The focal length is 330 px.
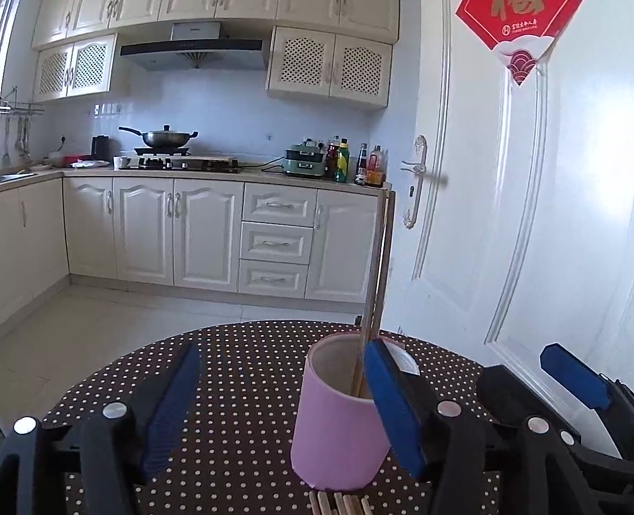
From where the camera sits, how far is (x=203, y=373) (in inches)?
12.79

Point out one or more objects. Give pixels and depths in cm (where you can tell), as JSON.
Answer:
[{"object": "dotted round table", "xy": [226, 465], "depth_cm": 21.9}, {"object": "pink cup", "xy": [341, 434], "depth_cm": 18.8}, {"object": "white door", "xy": [570, 190]}]

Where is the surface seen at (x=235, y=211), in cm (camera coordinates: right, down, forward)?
(-43.6, -25.2, 173.0)

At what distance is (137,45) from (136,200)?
3.145 feet

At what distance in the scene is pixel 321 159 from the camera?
1.845m

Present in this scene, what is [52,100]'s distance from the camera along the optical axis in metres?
1.573

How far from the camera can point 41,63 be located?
142.2cm

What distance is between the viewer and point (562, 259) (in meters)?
0.405

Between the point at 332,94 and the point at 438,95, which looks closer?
the point at 438,95

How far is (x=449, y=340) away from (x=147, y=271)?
68.18 inches

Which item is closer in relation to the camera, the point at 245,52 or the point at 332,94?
the point at 245,52

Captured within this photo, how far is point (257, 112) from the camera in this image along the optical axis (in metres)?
2.035

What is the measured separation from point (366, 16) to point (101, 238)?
2111 mm

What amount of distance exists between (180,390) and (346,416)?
124mm

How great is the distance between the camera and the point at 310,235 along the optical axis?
1.819m

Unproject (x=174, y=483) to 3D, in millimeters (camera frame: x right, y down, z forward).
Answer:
(-104, 172, 189)

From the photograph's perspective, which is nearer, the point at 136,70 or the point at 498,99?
the point at 498,99

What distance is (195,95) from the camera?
1.939 meters
